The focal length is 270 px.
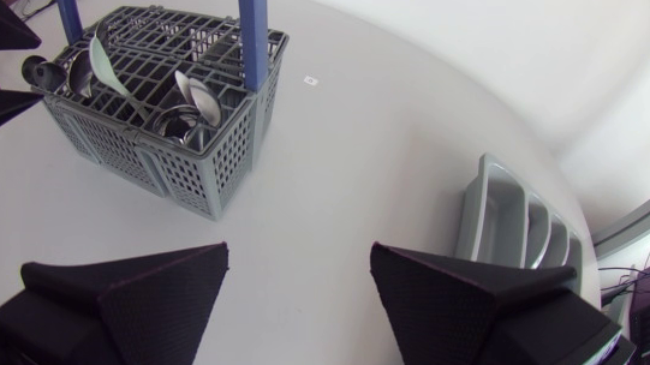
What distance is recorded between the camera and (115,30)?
17.7 centimetres

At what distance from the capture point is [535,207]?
31.0 cm

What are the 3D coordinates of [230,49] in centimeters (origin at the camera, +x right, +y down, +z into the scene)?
(-7.3, -10.4, 18.7)

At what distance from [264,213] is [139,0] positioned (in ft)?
1.874

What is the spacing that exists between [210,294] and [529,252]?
0.402 metres

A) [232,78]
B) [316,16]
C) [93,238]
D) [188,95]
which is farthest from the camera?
[316,16]

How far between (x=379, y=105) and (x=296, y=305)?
0.947 ft

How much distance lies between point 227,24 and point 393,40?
1.312ft

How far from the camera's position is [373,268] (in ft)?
0.349

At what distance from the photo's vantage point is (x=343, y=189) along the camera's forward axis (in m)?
0.297

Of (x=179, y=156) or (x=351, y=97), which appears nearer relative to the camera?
(x=179, y=156)

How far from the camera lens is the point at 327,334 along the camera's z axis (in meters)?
0.222

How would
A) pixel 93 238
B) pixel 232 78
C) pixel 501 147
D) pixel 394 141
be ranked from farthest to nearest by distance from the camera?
1. pixel 501 147
2. pixel 394 141
3. pixel 93 238
4. pixel 232 78

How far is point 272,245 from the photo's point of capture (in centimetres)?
24.8

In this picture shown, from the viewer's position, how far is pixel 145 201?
232 mm

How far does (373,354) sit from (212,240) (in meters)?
0.189

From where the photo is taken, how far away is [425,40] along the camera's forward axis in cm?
50.6

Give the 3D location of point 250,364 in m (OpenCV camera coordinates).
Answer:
(-0.061, 0.158, 0.192)

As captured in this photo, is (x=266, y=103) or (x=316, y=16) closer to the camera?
(x=266, y=103)

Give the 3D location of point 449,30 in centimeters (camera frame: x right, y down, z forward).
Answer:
(26.7, -31.3, 46.4)

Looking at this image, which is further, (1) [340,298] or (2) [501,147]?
(2) [501,147]

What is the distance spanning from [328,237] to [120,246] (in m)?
0.208

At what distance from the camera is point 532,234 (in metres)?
0.310
